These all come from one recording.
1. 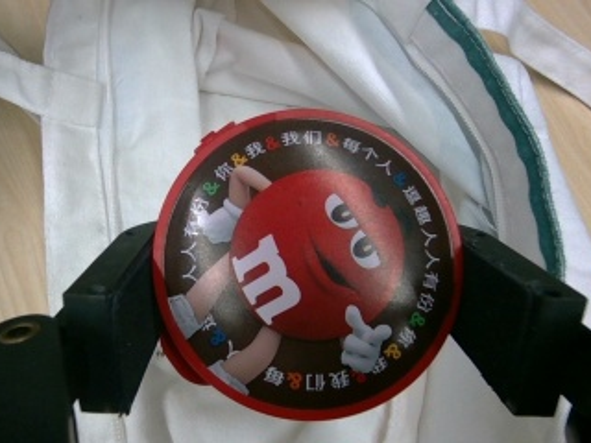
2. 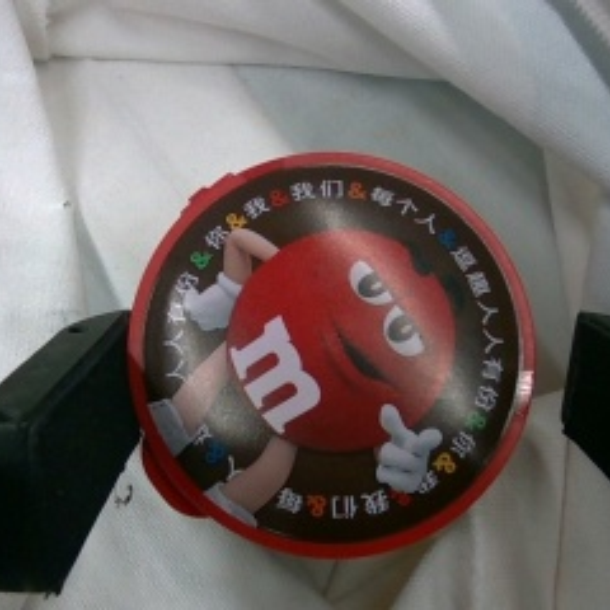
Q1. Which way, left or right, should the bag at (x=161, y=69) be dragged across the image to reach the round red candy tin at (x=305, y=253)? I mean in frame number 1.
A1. Right

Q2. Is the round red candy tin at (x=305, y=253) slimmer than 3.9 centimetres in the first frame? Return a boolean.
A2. False

